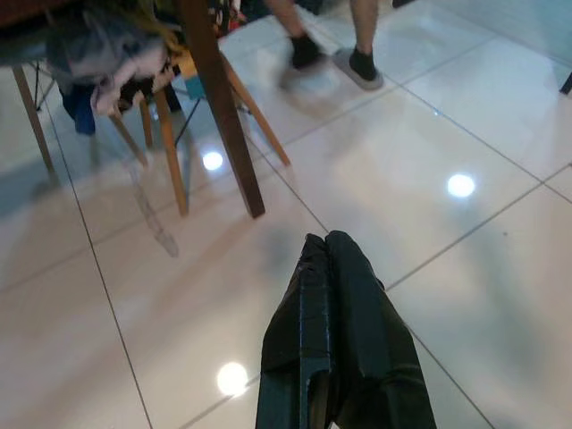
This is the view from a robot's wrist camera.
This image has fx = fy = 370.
Measured from the camera, pixel (145, 214) is 40 in away.
Between pixel (518, 131) and pixel (550, 256), the greater distance from the camera belongs to pixel (518, 131).
Pixel (239, 155) appears at a camera distance of 31 in.
The camera sees pixel (356, 63) at a depth of 48 in.
Going straight from pixel (356, 63) to pixel (239, 155) covers 27 in.
Pixel (418, 206) has a depth from the camera of 38 in.
